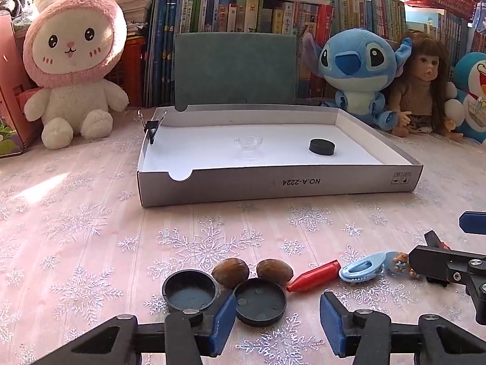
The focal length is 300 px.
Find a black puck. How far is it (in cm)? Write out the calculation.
Pixel: (322, 147)
Opposite edges: (309, 144), (334, 150)
Size in the image = sqrt((334 - 309)^2 + (150 - 144)^2) = 26 px
Actual size ≈ 3.4 cm
Distance from the camera = focal length * actual size / size in the image = 300 * 3.4 / 26 = 39.2 cm
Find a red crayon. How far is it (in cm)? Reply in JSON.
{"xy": [314, 280], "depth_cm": 19.7}
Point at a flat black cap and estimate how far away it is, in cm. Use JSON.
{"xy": [260, 302], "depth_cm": 18.5}
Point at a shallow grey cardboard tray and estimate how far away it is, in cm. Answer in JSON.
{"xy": [278, 184], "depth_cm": 27.4}
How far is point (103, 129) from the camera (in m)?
0.36
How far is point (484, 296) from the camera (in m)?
0.11
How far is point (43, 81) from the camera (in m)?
0.30
